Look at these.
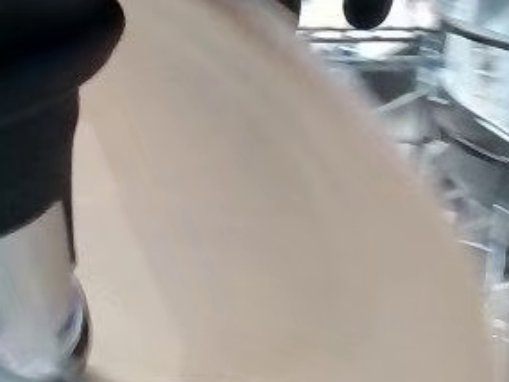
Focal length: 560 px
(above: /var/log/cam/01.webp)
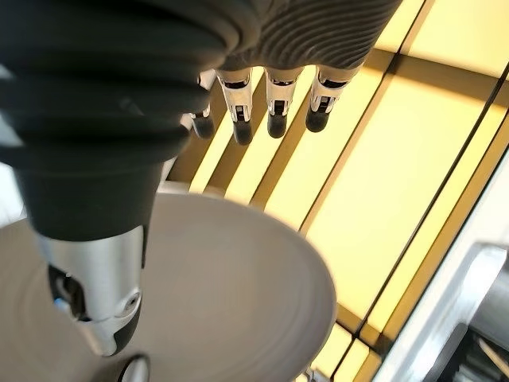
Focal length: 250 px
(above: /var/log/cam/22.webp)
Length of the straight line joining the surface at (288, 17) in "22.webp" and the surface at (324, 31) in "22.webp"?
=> 1.3 centimeters
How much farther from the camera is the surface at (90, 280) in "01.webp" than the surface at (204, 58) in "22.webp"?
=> 10.5 centimeters
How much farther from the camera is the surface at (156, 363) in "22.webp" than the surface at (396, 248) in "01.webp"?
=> 4.8 centimeters
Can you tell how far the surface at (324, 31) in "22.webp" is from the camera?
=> 7.6 centimeters
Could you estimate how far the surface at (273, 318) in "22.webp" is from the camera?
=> 20.0 centimeters
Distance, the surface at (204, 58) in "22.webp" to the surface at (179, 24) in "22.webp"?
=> 1.0 centimeters
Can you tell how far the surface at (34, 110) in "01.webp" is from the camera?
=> 6.8 centimeters
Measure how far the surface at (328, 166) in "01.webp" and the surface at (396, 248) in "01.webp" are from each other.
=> 2.9 centimeters
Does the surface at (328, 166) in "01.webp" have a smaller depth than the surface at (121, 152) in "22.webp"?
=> No
